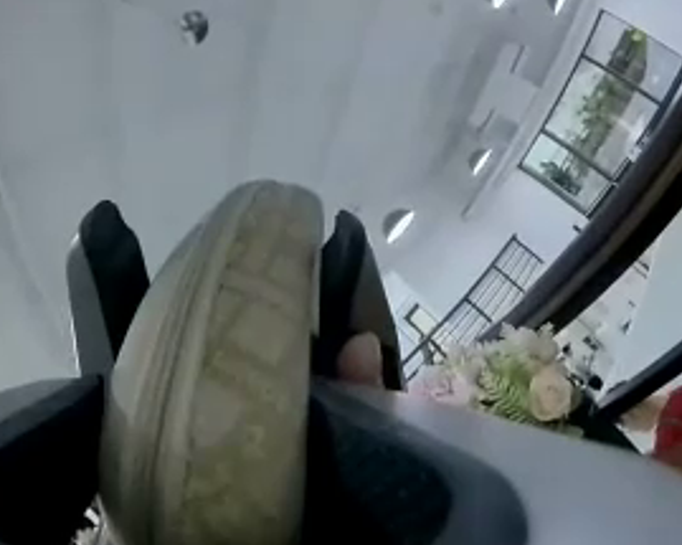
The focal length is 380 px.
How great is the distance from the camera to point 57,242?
105.97 inches

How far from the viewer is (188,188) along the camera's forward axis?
3494 millimetres

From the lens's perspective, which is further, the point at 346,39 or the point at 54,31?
the point at 346,39

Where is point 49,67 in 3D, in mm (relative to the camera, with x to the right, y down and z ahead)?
(-1767, -1269, 1682)

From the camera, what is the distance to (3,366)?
3.192 m

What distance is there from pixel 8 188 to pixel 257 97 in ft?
7.714

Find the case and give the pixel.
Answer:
(219, 399)

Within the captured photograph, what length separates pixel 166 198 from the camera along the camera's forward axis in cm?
335.5

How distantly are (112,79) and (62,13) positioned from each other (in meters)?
0.625

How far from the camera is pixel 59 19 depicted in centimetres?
152.4

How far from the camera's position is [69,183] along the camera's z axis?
7.913ft

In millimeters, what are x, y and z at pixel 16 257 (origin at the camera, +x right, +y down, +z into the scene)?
(-2623, -10, 2423)

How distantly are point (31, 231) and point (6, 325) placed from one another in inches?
49.29

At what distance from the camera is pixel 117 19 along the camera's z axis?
182.2 centimetres

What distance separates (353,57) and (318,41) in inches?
23.95

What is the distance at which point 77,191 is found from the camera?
99.15 inches

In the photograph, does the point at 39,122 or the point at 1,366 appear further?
the point at 1,366

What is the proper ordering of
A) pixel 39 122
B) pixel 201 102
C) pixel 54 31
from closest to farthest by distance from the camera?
pixel 54 31 → pixel 39 122 → pixel 201 102
